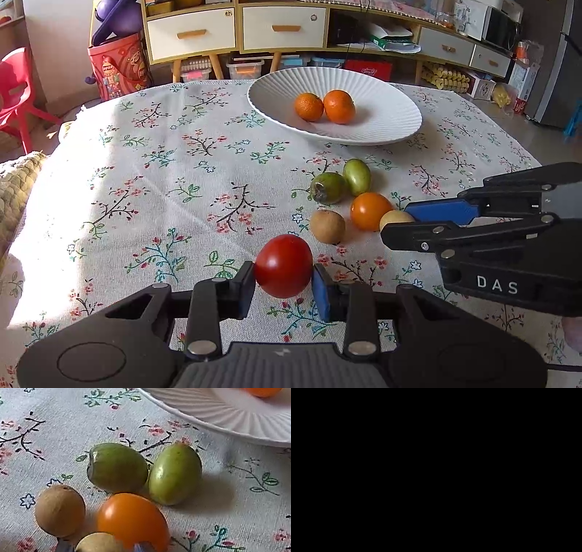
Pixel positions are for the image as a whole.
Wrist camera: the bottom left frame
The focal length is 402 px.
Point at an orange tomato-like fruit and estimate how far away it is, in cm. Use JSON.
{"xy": [134, 521], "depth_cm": 18.2}
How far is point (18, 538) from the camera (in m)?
0.206
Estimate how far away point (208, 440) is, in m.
0.251
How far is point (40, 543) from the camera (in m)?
0.204
